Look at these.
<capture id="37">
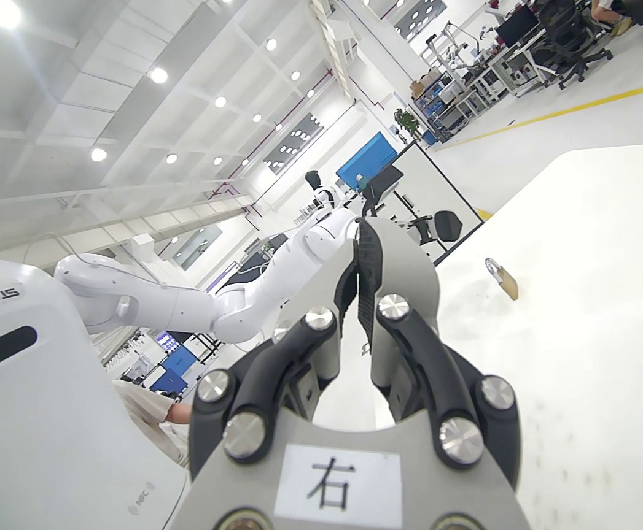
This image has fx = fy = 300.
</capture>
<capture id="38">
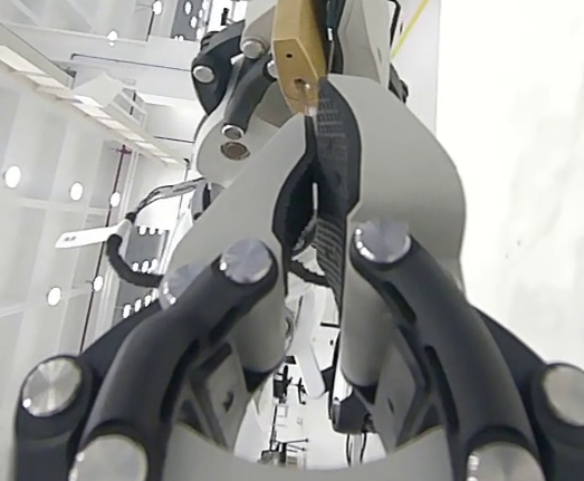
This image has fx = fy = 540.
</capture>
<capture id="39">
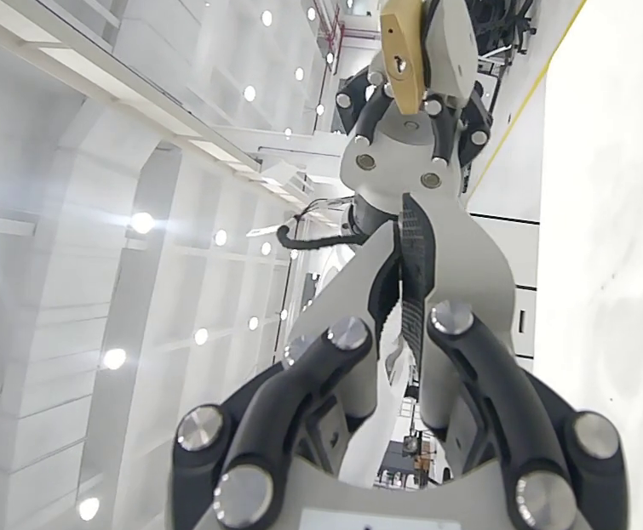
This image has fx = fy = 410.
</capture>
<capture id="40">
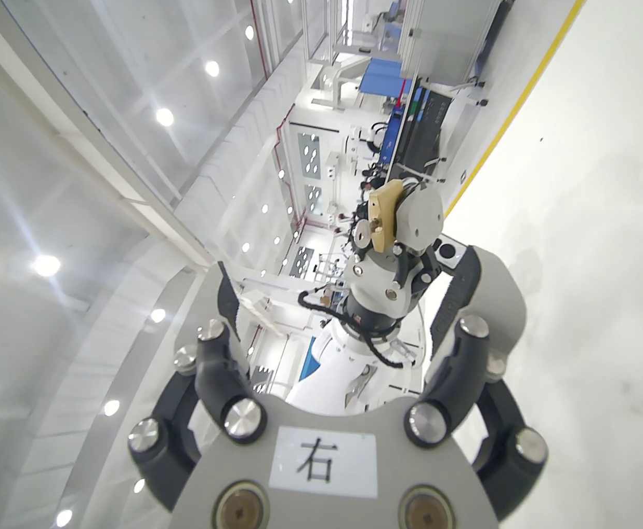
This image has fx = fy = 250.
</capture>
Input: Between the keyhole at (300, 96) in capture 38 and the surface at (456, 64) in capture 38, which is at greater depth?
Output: the surface at (456, 64) in capture 38
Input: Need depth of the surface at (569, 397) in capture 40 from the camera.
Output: 0.20 metres
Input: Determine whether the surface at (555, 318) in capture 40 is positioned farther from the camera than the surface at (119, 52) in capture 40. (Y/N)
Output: N
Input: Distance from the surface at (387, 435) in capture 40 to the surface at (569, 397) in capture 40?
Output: 0.25 metres
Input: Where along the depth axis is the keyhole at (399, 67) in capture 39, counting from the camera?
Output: 0.19 metres
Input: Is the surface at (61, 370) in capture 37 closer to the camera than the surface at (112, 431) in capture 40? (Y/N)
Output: Y
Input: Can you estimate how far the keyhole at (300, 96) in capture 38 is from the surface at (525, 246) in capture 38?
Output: 0.28 metres
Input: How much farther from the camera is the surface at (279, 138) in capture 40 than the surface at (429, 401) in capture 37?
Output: 6.13 metres
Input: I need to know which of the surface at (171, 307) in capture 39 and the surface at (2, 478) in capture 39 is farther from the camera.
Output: the surface at (171, 307) in capture 39
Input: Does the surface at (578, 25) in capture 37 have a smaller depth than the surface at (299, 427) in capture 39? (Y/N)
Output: N
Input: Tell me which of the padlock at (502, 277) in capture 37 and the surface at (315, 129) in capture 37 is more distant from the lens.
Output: the surface at (315, 129) in capture 37
